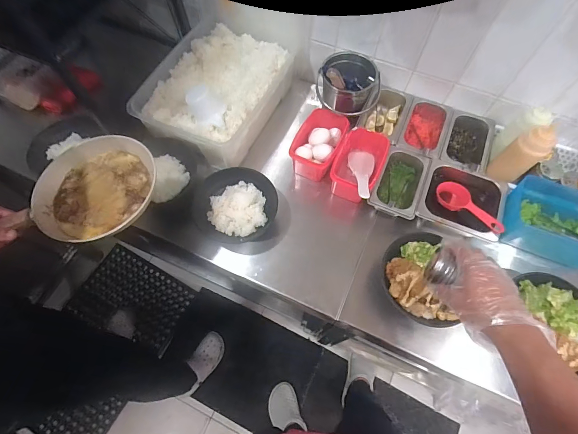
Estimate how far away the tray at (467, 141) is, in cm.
78.3
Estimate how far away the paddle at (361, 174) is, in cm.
72.6
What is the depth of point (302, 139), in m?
0.742
